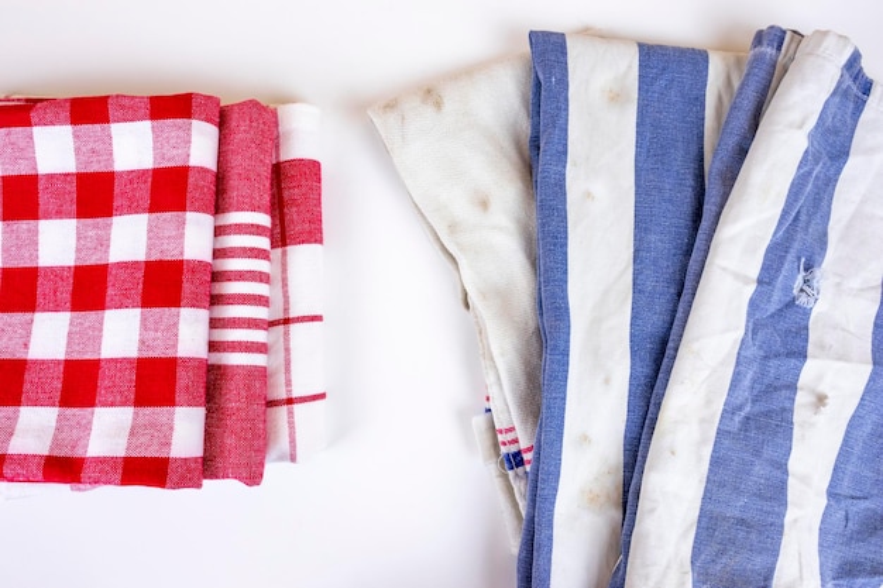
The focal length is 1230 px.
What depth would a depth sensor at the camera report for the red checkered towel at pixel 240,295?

approx. 62.7 centimeters

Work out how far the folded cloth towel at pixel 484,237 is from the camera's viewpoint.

approx. 65.2 centimeters

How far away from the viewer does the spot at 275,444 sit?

approx. 64.3 centimeters

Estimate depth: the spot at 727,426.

approx. 61.1 centimeters

